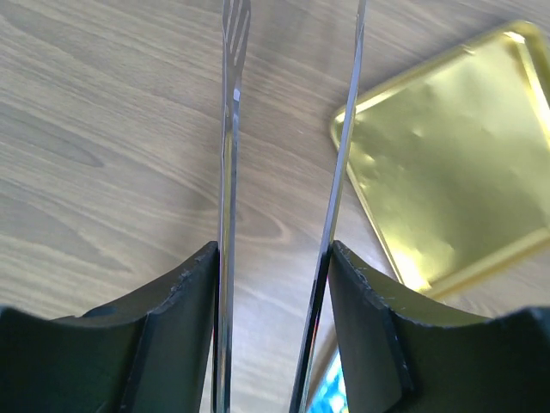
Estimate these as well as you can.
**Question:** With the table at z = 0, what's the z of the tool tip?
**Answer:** Roughly 12.5 cm

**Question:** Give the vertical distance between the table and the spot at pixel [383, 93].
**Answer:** Roughly 0.0 cm

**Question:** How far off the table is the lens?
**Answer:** Roughly 27.1 cm

